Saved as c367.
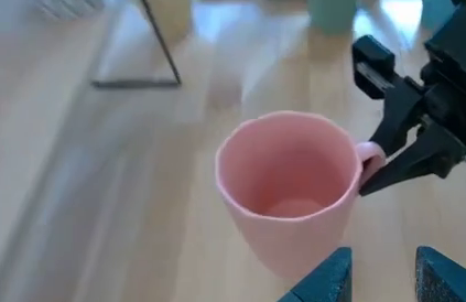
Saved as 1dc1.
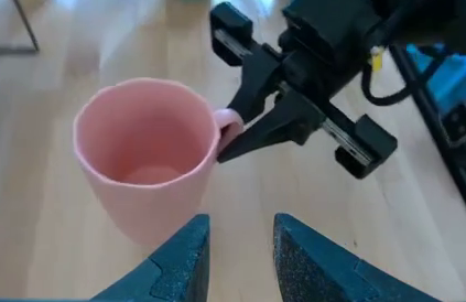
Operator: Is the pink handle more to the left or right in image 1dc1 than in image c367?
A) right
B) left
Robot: B
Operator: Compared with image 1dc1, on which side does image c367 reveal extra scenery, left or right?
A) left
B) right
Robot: A
